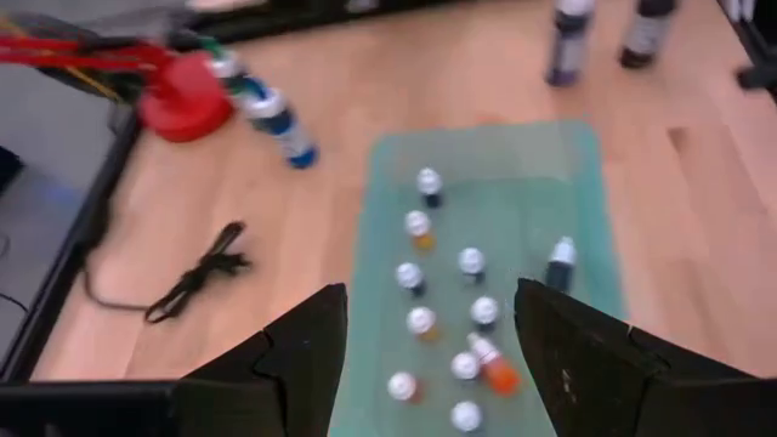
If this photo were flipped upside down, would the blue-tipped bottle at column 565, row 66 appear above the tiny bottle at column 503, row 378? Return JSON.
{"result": "no"}
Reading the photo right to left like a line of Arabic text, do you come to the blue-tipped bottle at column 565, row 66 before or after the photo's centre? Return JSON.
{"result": "before"}
